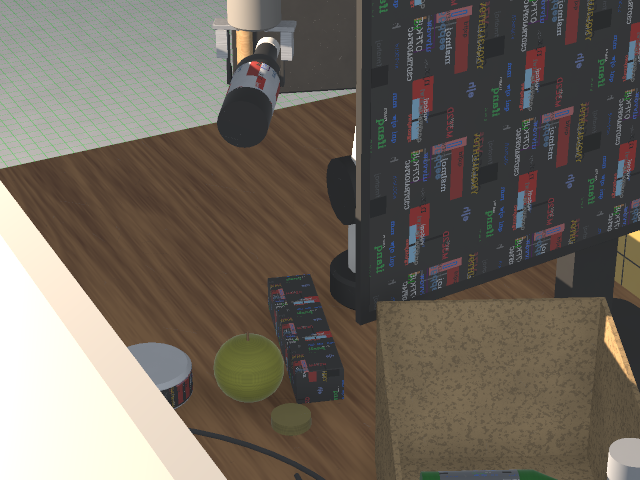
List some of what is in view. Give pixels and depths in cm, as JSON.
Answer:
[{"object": "cap", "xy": [291, 419], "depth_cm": 148.1}, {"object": "box", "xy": [305, 339], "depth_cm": 155.6}]

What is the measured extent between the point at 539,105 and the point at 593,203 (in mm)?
140

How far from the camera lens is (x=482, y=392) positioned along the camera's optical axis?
1.406 metres

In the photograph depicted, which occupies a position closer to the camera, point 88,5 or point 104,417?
point 104,417

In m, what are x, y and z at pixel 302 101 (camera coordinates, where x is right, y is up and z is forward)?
(-0.047, 0.370, 4.175)

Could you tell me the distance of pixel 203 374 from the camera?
5.149ft

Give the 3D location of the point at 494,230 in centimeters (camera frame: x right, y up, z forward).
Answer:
(15.8, 0.9, 141.5)

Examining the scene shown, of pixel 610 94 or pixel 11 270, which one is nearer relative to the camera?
pixel 11 270

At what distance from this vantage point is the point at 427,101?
51.50 inches

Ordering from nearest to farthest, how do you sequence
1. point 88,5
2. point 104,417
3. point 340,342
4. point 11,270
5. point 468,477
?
point 104,417 → point 11,270 → point 468,477 → point 340,342 → point 88,5

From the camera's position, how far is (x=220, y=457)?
144.8cm

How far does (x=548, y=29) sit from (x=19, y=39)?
3.437 metres

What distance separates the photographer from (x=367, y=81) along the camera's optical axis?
4.151 ft

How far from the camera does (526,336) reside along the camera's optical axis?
1.378 meters

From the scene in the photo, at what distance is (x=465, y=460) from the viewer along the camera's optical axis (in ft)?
4.711

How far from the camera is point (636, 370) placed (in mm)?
1552

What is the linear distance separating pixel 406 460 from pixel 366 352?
0.190m

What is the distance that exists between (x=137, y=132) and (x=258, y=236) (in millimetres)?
2239
